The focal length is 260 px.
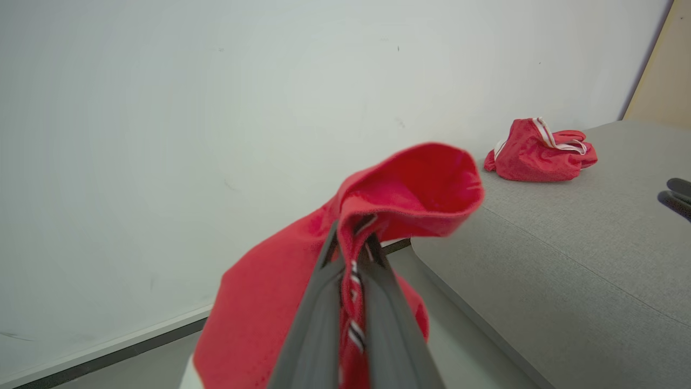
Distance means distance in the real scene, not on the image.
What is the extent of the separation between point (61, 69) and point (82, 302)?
1.445 feet

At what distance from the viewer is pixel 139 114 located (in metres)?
0.423

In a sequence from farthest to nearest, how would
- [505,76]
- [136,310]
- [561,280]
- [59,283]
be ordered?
[505,76] → [136,310] → [59,283] → [561,280]

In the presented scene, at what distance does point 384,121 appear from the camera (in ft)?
2.134

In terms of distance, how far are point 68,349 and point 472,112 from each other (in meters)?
1.171

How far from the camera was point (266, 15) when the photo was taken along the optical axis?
0.442 meters

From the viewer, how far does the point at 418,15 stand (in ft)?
1.850

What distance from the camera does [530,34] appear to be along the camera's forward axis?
73.6cm

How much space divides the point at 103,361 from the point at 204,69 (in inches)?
27.17

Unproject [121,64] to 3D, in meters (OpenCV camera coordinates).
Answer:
(-0.343, -0.217, 0.384)

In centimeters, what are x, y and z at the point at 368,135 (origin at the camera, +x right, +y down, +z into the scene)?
(5.6, -17.3, 65.0)

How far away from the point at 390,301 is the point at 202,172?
53.5 centimetres

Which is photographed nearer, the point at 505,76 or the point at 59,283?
the point at 59,283

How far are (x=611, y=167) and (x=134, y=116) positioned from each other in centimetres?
95.2

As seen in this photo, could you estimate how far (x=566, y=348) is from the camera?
0.415m

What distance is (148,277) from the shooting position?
552mm

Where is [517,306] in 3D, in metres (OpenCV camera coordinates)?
(0.317, 0.187, 0.480)

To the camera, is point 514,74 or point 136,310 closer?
point 136,310

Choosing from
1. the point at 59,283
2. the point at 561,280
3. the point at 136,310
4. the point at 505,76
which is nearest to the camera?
the point at 561,280

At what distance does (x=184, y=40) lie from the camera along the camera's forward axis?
1.335 feet

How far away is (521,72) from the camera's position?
79.2cm

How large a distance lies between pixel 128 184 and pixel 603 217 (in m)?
0.840

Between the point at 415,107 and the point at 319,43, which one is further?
the point at 415,107
